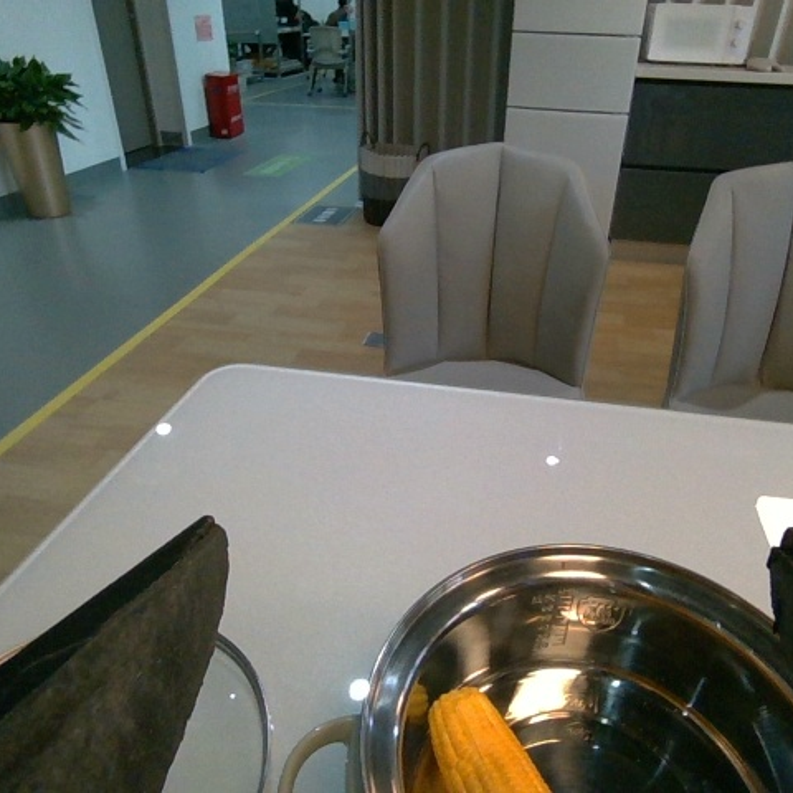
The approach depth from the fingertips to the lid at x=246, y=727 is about 19.9 centimeters.
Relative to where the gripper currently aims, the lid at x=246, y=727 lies 13.6 centimeters to the left and 34.4 centimeters down.
